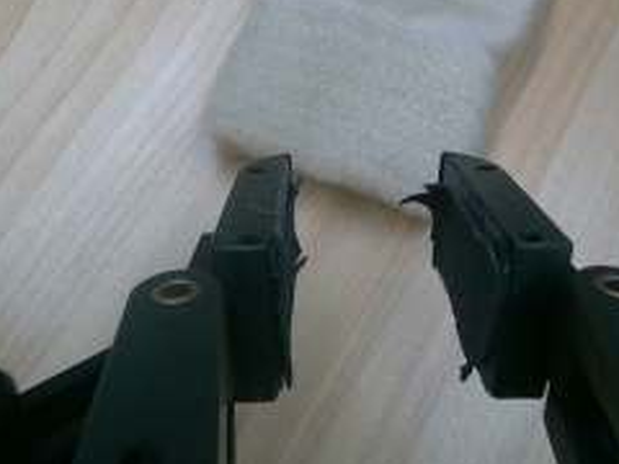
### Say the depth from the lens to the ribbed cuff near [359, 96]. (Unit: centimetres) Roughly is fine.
15 cm

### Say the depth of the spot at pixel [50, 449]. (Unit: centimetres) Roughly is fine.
6 cm

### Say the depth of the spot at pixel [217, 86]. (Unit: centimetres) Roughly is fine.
16 cm

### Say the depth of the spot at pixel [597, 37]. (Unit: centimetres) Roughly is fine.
18 cm

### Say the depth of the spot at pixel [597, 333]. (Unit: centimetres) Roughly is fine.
6 cm

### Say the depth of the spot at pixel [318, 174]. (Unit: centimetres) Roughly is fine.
15 cm

